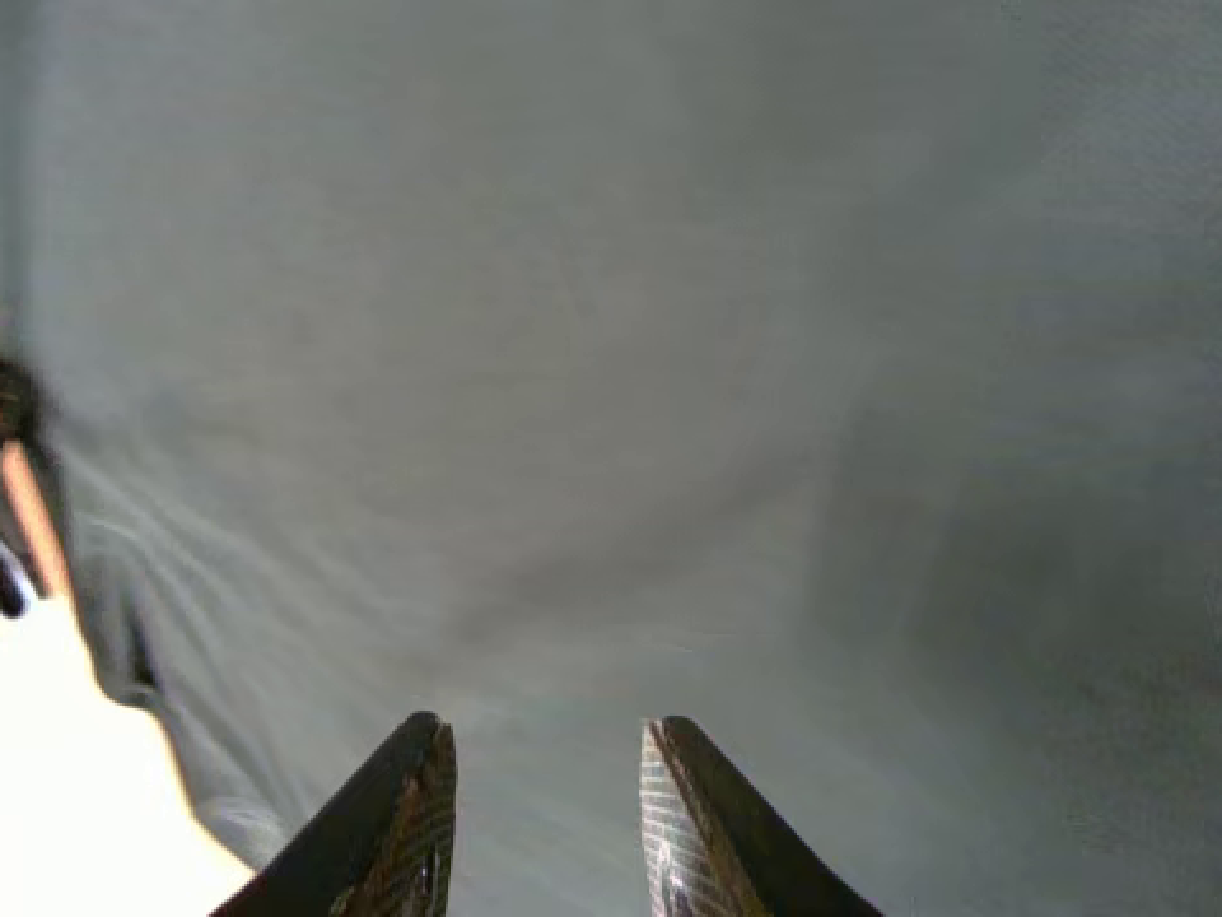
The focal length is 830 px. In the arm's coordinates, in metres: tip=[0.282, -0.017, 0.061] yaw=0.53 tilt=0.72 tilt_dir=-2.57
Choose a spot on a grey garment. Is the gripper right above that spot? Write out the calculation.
Grey garment: pixel (719, 360)
Where the gripper would land: (817, 520)
Error right in the image ~ -0.022 m
Error up in the image ~ 0.024 m
Image right, in the arm's axes = (cos(yaw), sin(yaw)) = (cos(0.53), sin(0.53)) = (0.863, 0.506)
Image up, in the arm's axes = (-sin(yaw), cos(yaw)) = (-0.506, 0.863)
Move = error right * image right + error up * image up = -0.022 * (0.863, 0.506) + 0.024 * (-0.506, 0.863) = (-0.031, 0.010) m
Target = tip + move = (0.282, -0.017) + (-0.031, 0.010) = (0.251, -0.007) m
Distance to move = sqrt((-0.031)**2 + 0.010**2) = 0.033 m
Lined up (within 0.02 m)? 0.033 >= 0.02, so no
